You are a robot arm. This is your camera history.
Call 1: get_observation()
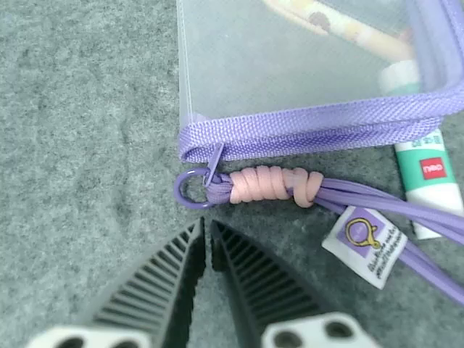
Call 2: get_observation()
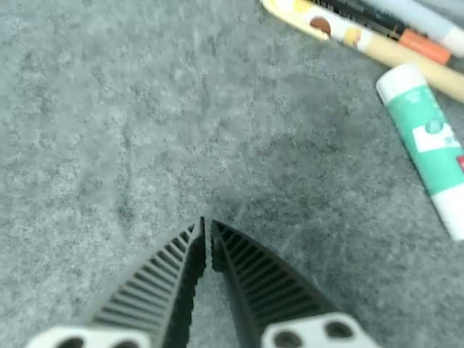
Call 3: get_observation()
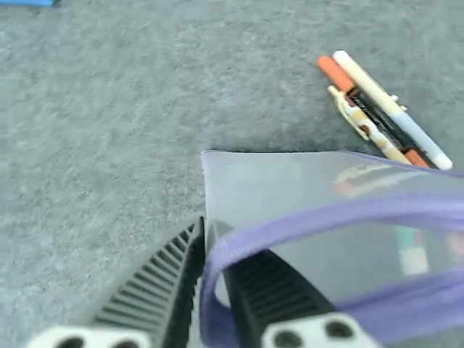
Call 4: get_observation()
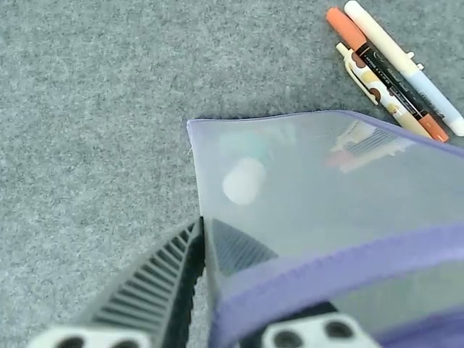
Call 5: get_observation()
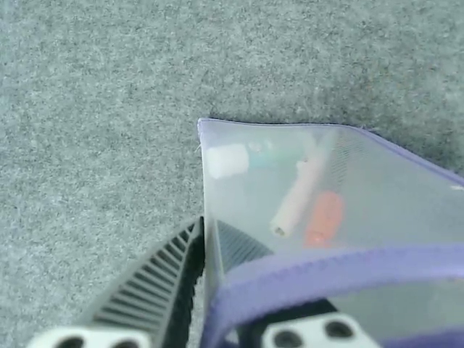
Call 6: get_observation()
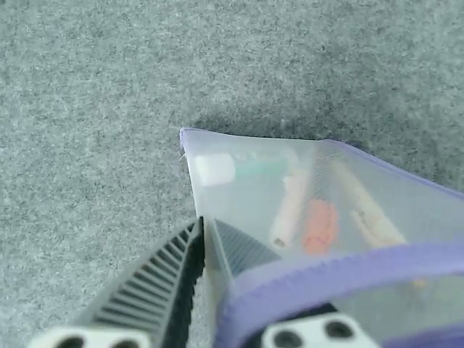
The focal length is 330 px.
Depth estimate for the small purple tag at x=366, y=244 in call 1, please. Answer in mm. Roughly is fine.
138 mm

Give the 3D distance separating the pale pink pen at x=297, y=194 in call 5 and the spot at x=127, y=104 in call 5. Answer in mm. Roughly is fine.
172 mm

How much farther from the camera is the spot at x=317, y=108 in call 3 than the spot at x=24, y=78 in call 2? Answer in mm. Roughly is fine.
121 mm

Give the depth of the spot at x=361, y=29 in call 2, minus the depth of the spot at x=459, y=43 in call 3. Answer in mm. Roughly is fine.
-139 mm

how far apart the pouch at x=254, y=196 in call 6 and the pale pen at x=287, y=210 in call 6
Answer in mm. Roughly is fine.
28 mm

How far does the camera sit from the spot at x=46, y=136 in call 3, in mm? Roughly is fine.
312 mm

